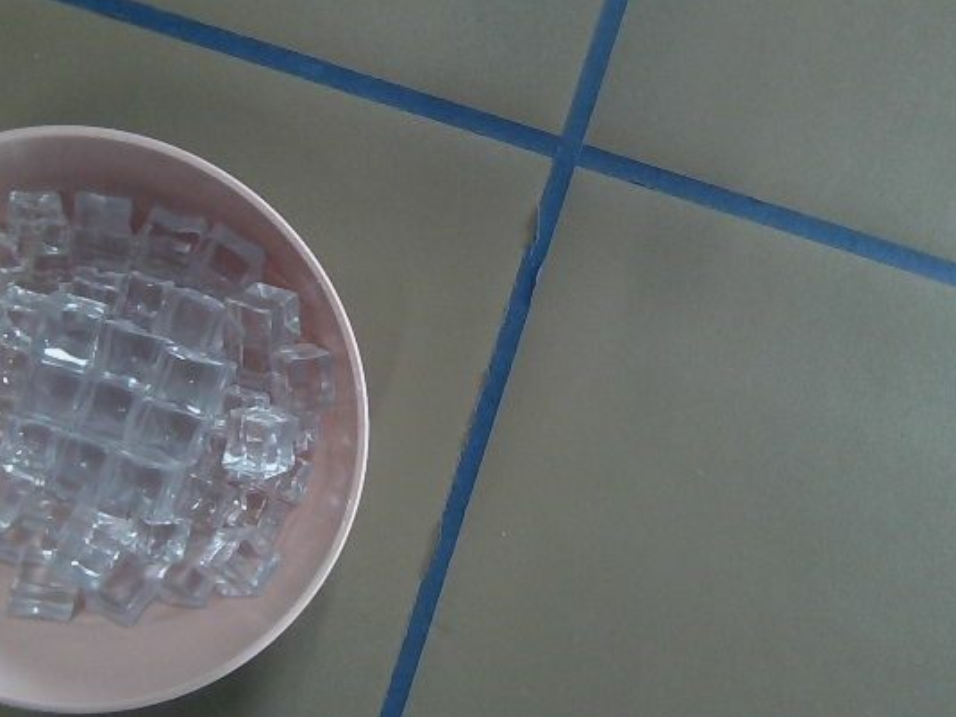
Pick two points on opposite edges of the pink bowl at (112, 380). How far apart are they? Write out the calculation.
Physical span ≈ 20.1 cm
Endpoints: (112, 131), (112, 710)
Span in the image = 710 − 131 = 579 px
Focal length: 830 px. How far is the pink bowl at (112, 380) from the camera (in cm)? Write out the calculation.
Distance from the camera = focal length × physical span ÷ span in the image = 830 × 20.1 ÷ 579 = 28.8 cm
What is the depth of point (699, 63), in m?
0.374
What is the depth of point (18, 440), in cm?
32.7
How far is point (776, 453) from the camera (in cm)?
38.5
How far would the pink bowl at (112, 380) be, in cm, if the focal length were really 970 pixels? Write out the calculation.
Distance from the camera = focal length × physical span ÷ span in the image = 970 × 20.1 ÷ 579 = 33.7 cm
